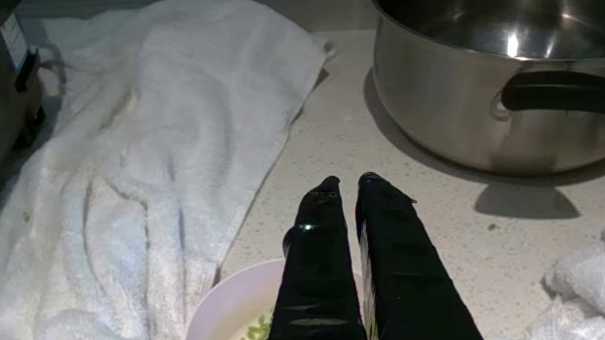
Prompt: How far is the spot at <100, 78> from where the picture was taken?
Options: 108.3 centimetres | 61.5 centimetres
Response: 61.5 centimetres

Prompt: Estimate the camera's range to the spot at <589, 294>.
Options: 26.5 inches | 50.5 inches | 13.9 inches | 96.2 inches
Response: 13.9 inches

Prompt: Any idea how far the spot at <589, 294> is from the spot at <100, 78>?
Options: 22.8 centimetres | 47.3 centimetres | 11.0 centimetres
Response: 47.3 centimetres

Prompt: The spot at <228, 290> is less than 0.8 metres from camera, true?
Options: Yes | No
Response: Yes

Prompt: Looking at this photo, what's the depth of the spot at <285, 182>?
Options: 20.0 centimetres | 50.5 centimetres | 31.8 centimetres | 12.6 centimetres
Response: 50.5 centimetres

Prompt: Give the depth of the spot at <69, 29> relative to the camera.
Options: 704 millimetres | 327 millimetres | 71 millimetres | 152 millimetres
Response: 704 millimetres

